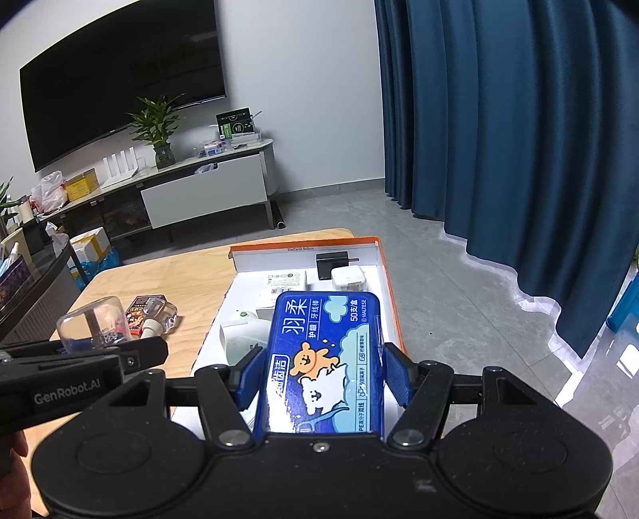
Work out how far the point at 101,282 is from the camera's viewpoint. A rough figure will do. -> Roughly 0.5 meters
From the camera's point of view, is the point at 425,417 or the point at 218,60 farther away? -> The point at 218,60
Estimate how far the point at 98,134 lies from the point at 382,113 in the physical scene. A rough figure will do. -> Roughly 1.8 meters
I need to know which is nearer the camera, the point at 205,180 or the point at 382,113. -> The point at 205,180
Depth to the point at 98,134, please. A rough figure will do. -> Roughly 1.3 meters
Is the camera more than 2 meters away from the point at 133,130? Yes or no? -> No
